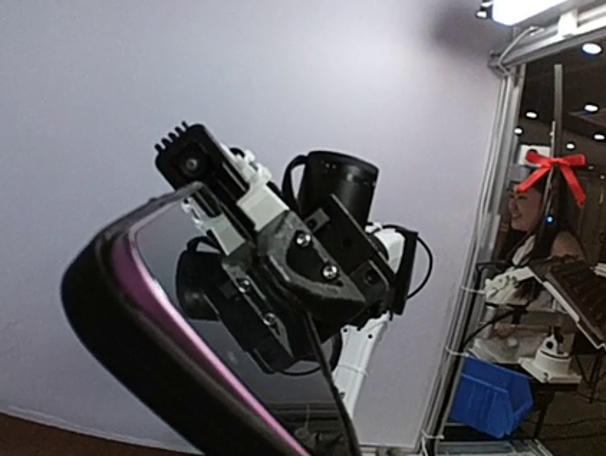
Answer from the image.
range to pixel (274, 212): 283 millimetres
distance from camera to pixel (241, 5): 700 millimetres
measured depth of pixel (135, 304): 70 millimetres
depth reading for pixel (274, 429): 76 millimetres
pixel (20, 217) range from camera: 711 millimetres
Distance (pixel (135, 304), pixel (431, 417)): 865 millimetres
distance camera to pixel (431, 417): 823 millimetres
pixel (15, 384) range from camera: 745 millimetres
